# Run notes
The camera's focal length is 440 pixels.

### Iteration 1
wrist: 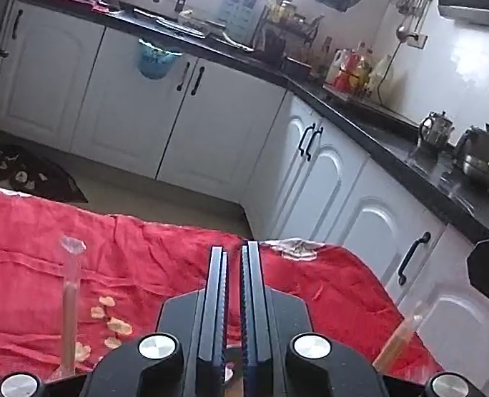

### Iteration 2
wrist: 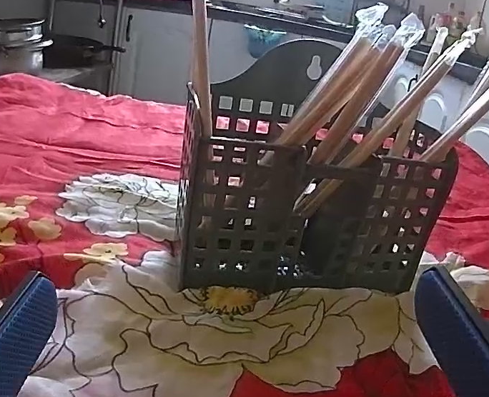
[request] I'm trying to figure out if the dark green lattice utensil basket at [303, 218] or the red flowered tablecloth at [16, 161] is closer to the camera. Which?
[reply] The dark green lattice utensil basket.
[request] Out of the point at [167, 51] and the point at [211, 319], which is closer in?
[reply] The point at [211, 319].
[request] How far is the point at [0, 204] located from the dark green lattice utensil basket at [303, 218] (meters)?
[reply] 0.22 meters.
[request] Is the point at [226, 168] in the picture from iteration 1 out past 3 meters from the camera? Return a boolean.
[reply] False
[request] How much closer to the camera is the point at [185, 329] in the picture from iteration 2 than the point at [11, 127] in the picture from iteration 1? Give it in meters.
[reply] 1.51 meters.
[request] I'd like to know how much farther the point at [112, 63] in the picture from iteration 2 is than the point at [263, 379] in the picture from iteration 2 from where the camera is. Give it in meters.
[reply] 1.62 meters.
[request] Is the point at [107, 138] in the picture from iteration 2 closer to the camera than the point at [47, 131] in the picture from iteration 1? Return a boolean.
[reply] True
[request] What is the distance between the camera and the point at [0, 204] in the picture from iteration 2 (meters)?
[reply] 0.30 meters.
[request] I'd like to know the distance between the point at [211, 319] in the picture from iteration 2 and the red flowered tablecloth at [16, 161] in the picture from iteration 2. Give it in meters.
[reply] 0.26 meters.
